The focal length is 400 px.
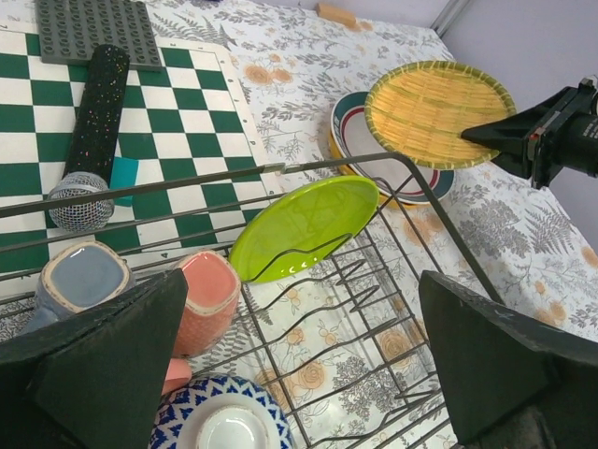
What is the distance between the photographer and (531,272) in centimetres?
58.5

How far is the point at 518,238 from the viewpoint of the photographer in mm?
614

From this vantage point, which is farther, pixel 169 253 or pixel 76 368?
pixel 169 253

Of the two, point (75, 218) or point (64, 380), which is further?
point (75, 218)

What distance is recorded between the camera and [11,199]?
1.167 ft

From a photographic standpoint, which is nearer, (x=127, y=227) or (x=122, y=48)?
(x=127, y=227)

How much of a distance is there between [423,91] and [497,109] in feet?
0.304

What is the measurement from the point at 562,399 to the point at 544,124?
41.7 cm

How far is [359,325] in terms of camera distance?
0.428m

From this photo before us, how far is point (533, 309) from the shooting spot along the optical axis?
546mm

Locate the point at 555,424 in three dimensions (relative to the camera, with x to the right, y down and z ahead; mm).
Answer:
(43, 34, 66)

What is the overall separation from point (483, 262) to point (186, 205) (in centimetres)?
40.6

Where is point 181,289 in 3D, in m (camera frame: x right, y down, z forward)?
(-0.042, 0.023, 0.145)

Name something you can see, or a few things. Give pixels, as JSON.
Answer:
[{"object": "dish rack", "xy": [431, 201]}]

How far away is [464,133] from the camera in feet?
1.524

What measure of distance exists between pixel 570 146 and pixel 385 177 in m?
0.212

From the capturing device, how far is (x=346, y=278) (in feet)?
1.482

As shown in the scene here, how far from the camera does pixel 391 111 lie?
0.499 meters
